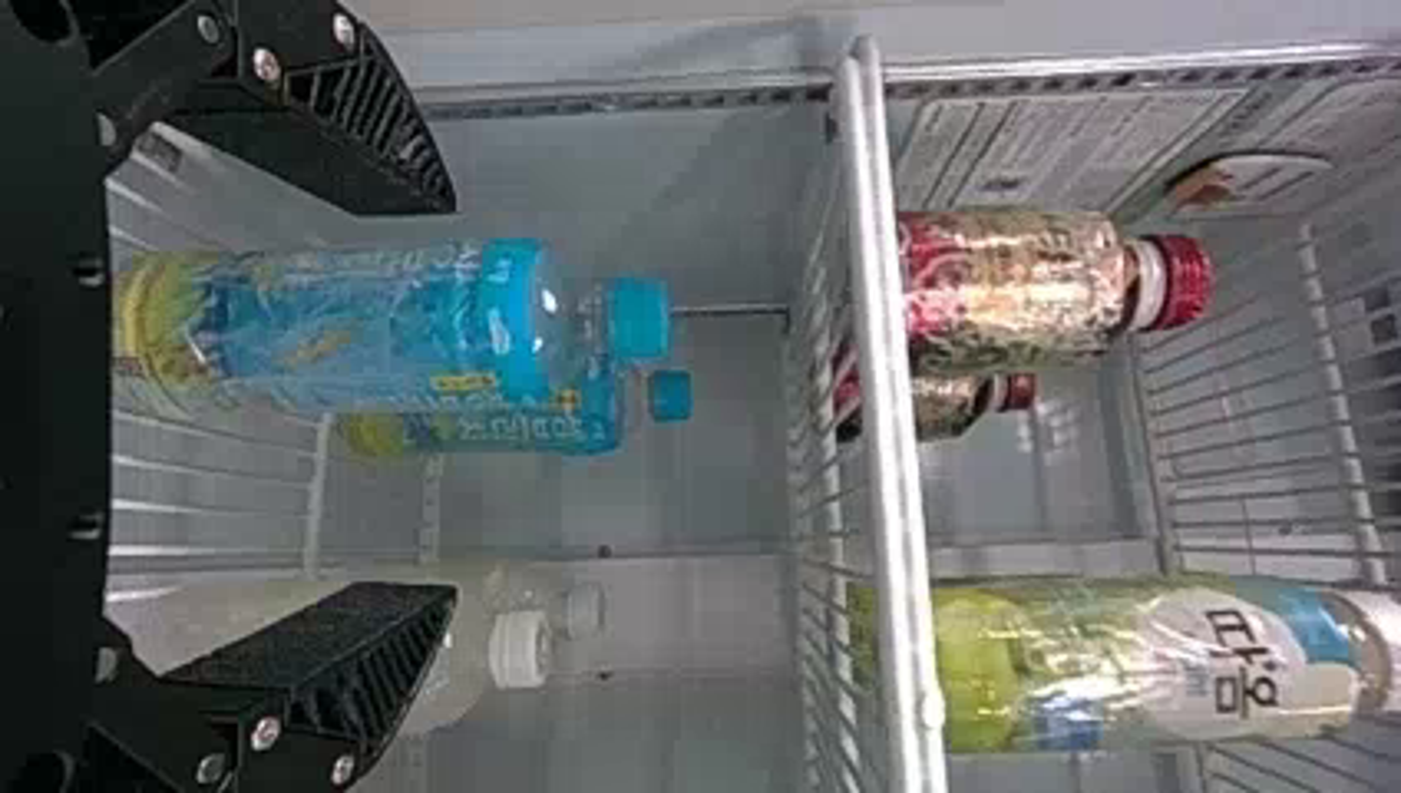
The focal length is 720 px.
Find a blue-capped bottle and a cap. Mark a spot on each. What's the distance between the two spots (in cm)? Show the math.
Blue-capped bottle: at (444, 325), depth ≈ 25.3 cm
Cap: at (639, 305), depth ≈ 26.8 cm
Gap in the image plane ≈ 6.8 cm
Depth gap = 26.8 - 25.3 = 1.5 cm
Total distance = √(gap in the image plane² + depth gap²) = √(6.8² + 1.5²) = 7.0 cm
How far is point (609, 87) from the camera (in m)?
0.291
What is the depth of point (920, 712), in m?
0.200
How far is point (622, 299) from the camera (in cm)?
26.8
